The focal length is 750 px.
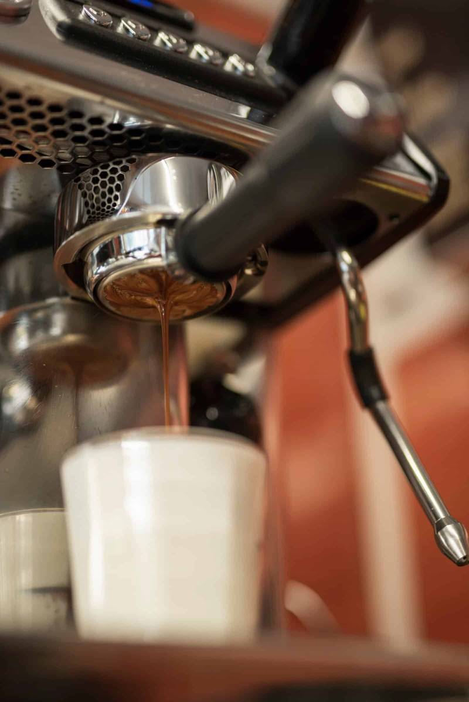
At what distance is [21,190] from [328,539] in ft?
2.75

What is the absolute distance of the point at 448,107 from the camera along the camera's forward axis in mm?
1101

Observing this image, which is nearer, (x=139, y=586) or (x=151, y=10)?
(x=139, y=586)

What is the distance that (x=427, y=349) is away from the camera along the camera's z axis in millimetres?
1129

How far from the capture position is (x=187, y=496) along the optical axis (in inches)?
9.3

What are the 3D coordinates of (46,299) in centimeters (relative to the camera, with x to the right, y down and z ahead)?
(-10, -3, 38)

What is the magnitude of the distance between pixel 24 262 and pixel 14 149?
72 millimetres

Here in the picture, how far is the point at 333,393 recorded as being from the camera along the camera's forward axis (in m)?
1.16

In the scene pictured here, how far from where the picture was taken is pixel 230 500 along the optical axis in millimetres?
241

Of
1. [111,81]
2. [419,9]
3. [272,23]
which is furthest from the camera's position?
[272,23]

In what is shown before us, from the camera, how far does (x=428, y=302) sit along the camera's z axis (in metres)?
1.20

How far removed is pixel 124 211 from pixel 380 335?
3.25ft

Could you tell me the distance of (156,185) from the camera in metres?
0.32

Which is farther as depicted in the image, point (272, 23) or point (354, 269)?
point (272, 23)

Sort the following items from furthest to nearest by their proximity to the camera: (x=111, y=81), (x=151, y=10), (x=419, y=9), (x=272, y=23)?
1. (x=272, y=23)
2. (x=419, y=9)
3. (x=151, y=10)
4. (x=111, y=81)

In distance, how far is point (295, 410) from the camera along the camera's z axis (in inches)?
44.9

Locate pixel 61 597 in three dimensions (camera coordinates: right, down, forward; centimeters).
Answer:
(-7, 10, 31)

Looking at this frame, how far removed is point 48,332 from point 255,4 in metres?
1.01

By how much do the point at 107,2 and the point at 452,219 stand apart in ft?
1.59

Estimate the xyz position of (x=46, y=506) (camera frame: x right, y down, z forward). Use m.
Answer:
(-0.08, 0.07, 0.33)

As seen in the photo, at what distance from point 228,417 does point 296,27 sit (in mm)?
236

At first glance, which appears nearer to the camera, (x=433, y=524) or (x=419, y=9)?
(x=433, y=524)

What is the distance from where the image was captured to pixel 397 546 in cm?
111
